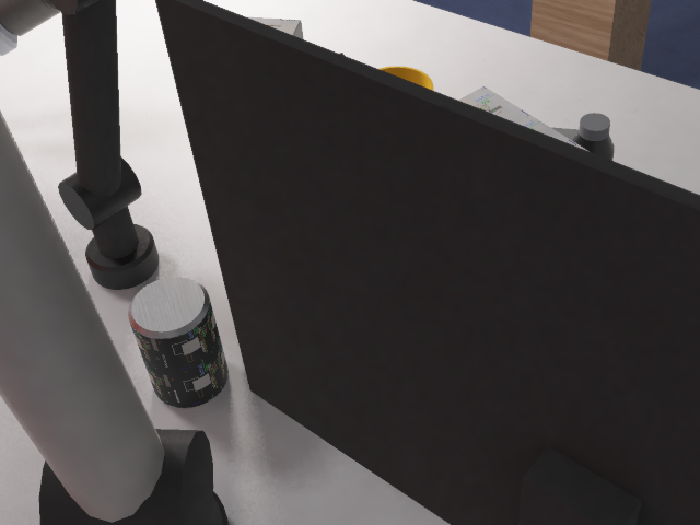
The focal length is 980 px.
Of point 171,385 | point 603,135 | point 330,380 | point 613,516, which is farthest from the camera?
point 603,135

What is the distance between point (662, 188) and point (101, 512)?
1.545ft

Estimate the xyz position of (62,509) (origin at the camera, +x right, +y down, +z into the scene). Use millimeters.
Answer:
(-207, 178, 700)

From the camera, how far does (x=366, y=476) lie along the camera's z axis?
2.807ft

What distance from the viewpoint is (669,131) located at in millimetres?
1151

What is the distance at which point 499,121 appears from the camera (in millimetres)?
419

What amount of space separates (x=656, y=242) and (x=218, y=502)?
1.693 feet

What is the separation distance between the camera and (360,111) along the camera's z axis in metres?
0.470

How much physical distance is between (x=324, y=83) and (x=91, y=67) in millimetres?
386

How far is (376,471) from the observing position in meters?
0.708

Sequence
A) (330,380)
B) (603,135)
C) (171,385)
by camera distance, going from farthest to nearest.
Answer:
1. (603,135)
2. (171,385)
3. (330,380)

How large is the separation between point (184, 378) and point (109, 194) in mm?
207

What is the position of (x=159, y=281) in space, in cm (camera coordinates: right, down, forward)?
(-17.4, 1.7, 88.8)

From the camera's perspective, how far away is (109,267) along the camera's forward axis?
1015 mm

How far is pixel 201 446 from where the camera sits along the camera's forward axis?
0.749 meters

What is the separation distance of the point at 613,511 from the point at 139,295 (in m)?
0.502

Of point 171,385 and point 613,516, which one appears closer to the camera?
point 613,516

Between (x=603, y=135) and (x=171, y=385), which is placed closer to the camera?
(x=171, y=385)

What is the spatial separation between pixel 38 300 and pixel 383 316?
0.194 metres

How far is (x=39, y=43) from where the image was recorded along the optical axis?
4.613ft

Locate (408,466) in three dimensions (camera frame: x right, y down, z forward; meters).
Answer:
(0.040, 0.139, 0.669)

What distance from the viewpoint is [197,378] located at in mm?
892
